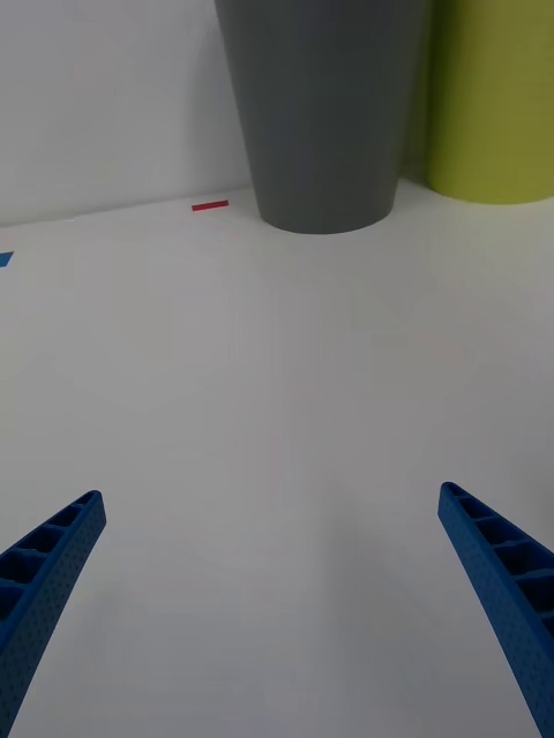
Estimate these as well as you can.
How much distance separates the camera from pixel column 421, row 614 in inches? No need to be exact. 7 inches
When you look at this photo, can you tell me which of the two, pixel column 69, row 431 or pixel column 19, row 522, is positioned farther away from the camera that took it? Pixel column 69, row 431
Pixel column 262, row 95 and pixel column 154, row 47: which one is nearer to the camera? Pixel column 262, row 95
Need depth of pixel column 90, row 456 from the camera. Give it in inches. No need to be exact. 11 inches
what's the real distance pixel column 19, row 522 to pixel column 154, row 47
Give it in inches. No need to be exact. 19 inches
